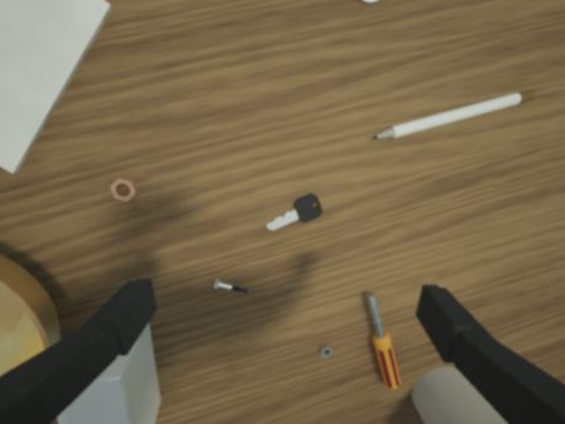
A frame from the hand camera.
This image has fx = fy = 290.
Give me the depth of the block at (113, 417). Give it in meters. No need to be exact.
About 0.17 m from the camera.
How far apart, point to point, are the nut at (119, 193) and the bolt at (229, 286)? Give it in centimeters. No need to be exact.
Just about 10 cm.
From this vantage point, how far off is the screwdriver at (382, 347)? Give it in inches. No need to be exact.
Around 9 in.
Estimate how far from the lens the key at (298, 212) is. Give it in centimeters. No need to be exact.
Around 21 cm.
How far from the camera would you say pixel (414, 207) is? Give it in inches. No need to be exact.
I'd estimate 9 in.
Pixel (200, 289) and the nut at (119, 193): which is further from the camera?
Probably pixel (200, 289).
